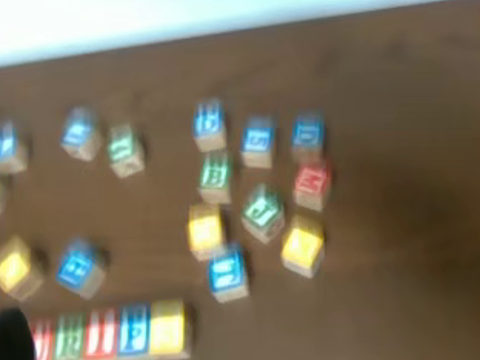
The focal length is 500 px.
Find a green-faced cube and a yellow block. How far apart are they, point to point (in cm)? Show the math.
Green-faced cube: pixel (265, 210), depth ≈ 49.0 cm
Yellow block: pixel (165, 310), depth ≈ 44.8 cm
Offset across the image ≈ 12.4 cm
Depth offset = 49.0 - 44.8 = 4.2 cm
Straight-line distance = sqrt(offset across the image^2 + depth offset^2) = sqrt(12.4^2 + 4.2^2) = 13.1 cm
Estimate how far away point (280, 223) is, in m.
0.501
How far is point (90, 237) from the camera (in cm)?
53.6
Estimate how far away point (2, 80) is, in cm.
69.1
